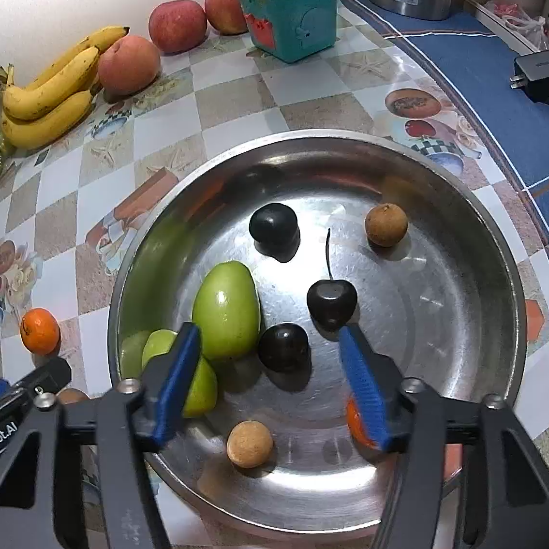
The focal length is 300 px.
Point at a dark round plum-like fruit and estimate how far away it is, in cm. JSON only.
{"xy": [283, 348], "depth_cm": 14.3}
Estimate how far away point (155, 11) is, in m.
0.26
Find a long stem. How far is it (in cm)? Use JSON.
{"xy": [327, 255], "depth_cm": 17.9}
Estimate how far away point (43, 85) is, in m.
0.24
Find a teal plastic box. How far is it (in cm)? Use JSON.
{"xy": [298, 24], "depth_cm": 20.8}
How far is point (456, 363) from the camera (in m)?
0.14
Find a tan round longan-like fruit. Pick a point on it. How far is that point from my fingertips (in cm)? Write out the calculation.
Where the fingertips would meet: at (270, 334), depth ≈ 12.9 cm
Tan round longan-like fruit: at (385, 224), depth ≈ 15.7 cm
Forward = object depth - fingertip depth = 15.7 - 12.9 = 2.8 cm
Right of the fingertips ≈ 6.5 cm
Down from the fingertips ≈ -5.2 cm
Total distance = √(forward² + right² + down²) = √(2.8² + 6.5² + (-5.2)²) = 8.8 cm
